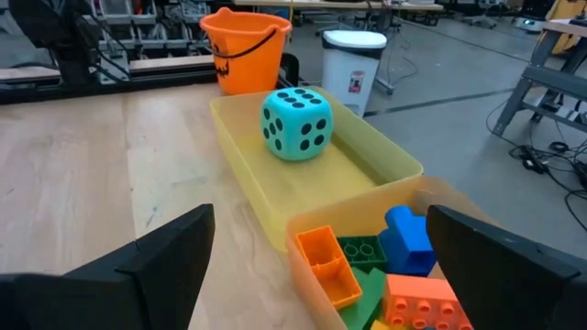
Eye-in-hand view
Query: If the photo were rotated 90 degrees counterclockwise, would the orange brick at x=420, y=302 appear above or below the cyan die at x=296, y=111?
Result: Above.
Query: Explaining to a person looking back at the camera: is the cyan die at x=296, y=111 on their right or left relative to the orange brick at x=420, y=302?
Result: Right.
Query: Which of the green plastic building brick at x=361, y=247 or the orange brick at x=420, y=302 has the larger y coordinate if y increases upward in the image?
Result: The green plastic building brick.
